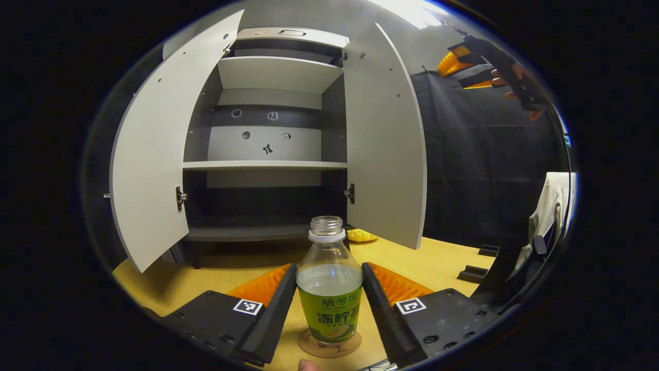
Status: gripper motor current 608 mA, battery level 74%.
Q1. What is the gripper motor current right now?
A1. 608 mA

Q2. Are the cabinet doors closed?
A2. No, the cabinet doors are standing open.

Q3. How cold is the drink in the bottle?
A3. Can't tell from a photo.

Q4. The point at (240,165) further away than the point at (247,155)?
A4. No

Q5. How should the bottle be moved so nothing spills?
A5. Keep it upright and grip gently.

